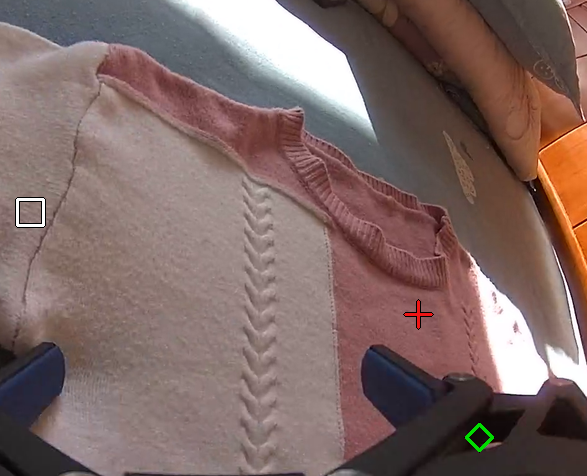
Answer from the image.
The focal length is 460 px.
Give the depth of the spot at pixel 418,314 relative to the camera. approximately 13.1 inches
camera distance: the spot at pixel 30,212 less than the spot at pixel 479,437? nope
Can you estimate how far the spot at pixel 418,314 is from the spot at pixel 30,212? approximately 10.7 inches
